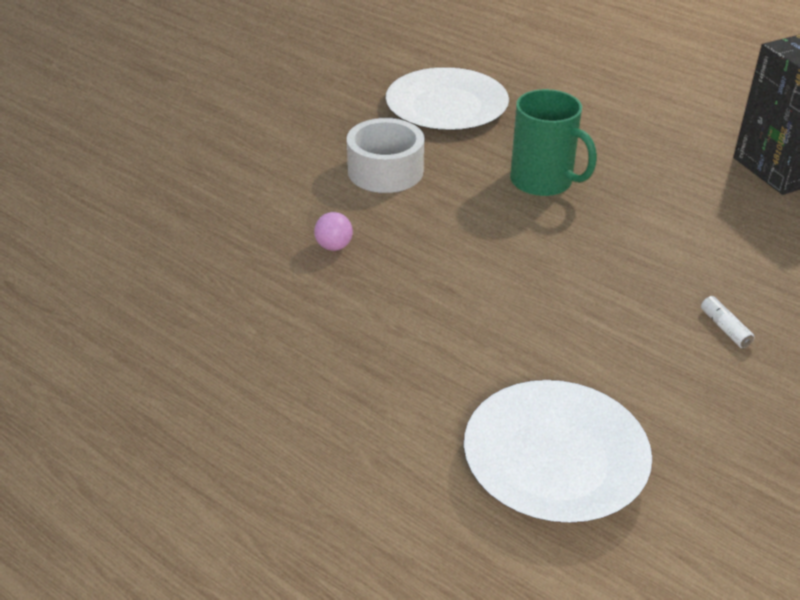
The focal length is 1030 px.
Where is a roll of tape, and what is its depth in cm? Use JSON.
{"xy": [385, 167], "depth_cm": 123.4}
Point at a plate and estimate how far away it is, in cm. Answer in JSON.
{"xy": [447, 98], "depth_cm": 142.5}
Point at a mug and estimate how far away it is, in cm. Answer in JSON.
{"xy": [548, 143], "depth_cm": 120.5}
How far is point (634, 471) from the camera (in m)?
0.905
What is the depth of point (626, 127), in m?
1.376
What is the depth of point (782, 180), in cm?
124.8
